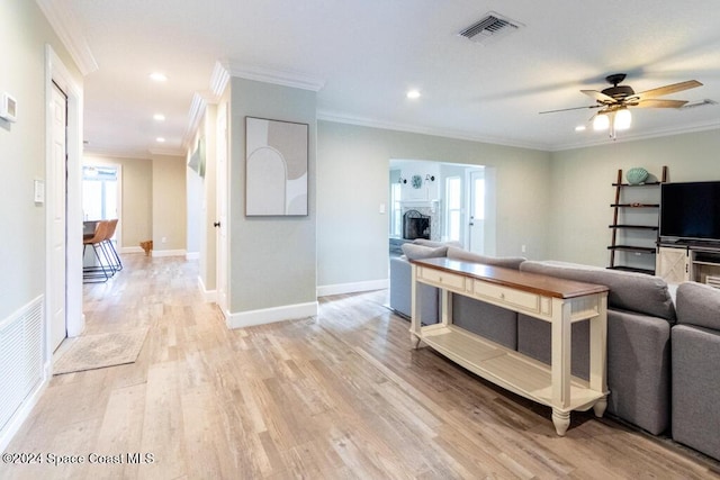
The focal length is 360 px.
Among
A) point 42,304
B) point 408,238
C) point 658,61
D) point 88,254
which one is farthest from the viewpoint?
point 408,238

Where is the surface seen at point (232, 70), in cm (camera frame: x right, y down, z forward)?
(-115, -153, 327)

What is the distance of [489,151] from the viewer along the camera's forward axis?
251 inches

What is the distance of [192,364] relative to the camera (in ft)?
8.66

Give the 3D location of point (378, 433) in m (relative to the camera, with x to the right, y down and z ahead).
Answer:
(0.09, 0.98, 1.85)

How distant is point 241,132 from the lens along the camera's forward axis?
3389mm

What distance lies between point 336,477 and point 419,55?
3.02m

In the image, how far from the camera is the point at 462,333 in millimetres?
2834

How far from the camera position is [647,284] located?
186cm

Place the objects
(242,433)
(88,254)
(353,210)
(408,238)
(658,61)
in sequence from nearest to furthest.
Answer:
(242,433) < (658,61) < (353,210) < (88,254) < (408,238)

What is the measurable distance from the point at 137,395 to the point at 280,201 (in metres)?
1.99

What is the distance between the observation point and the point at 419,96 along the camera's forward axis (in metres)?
4.12

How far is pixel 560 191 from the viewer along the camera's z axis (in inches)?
277

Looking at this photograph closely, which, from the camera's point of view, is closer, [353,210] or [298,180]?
[298,180]

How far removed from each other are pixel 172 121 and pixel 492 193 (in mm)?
5433

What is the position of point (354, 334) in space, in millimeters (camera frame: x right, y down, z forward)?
(-46, 862, 3324)

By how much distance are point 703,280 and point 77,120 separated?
24.6ft

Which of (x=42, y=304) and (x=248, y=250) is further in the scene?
(x=248, y=250)

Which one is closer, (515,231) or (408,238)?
(515,231)

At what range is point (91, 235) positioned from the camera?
582 cm

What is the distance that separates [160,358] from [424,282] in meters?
2.09

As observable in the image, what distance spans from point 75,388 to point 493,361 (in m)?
2.62

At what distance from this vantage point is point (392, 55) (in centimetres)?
305
